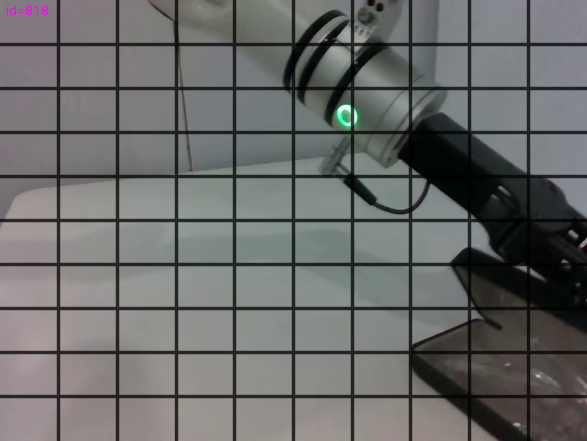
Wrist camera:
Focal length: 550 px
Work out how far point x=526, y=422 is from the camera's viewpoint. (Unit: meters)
approximately 0.323 m

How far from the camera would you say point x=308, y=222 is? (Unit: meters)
approximately 0.596 m

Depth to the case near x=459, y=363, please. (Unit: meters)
approximately 0.364 m

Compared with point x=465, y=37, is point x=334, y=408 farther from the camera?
no

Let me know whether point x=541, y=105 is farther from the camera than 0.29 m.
yes

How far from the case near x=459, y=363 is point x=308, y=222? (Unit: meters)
approximately 0.266 m

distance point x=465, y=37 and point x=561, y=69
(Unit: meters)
approximately 0.179 m

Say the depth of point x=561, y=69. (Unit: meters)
approximately 0.590 m

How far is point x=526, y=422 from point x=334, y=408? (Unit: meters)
approximately 0.111 m

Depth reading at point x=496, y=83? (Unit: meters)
approximately 0.693 m

